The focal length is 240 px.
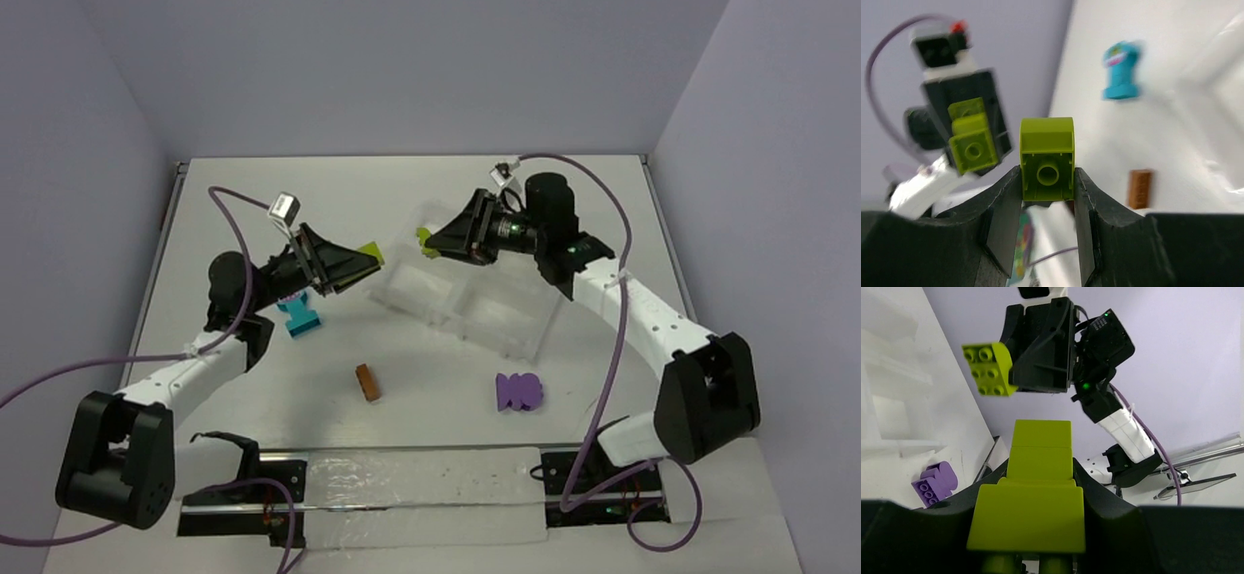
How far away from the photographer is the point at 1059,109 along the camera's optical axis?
2.381 ft

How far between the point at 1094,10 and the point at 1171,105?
1.098 feet

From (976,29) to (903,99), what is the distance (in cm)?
27.6

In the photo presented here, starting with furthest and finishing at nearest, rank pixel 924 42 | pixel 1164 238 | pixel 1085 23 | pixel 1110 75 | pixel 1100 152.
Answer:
pixel 1085 23, pixel 1100 152, pixel 1110 75, pixel 924 42, pixel 1164 238

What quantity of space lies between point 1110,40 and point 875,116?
636 millimetres

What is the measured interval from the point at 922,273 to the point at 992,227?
0.106 feet

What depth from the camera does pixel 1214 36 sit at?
295 millimetres

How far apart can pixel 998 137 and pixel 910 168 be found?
0.609m

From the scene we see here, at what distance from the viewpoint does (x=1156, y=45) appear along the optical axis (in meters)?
0.381

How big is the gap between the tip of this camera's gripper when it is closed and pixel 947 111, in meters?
0.163

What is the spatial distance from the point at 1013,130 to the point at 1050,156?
0.689 meters

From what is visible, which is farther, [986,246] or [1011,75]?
[1011,75]

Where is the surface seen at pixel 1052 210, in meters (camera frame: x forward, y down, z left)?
(0.769, 0.224, 0.014)

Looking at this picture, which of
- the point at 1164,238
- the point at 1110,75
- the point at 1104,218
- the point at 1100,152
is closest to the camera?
the point at 1164,238

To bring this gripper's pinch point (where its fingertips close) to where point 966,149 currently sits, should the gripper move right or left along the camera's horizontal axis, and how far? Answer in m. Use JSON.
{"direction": "left", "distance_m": 0.075}

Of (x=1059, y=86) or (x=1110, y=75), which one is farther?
(x=1059, y=86)

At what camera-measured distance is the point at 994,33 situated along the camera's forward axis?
648 millimetres

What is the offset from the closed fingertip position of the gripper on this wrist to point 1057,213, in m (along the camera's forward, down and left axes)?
(0.590, 0.205, -0.005)

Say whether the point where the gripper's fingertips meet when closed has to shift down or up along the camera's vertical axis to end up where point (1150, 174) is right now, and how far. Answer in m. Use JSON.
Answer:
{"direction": "down", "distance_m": 0.035}

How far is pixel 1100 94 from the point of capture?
52.7cm

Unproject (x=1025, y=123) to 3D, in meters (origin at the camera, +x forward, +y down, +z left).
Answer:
(0.146, -0.012, 0.020)

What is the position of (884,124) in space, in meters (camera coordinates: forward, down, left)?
(0.645, -0.051, 0.479)

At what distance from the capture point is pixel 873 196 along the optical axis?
2.409 feet

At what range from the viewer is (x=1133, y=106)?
429 millimetres

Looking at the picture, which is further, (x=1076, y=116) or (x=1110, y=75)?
(x=1076, y=116)

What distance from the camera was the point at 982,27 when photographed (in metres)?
0.630

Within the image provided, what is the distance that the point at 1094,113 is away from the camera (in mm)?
548
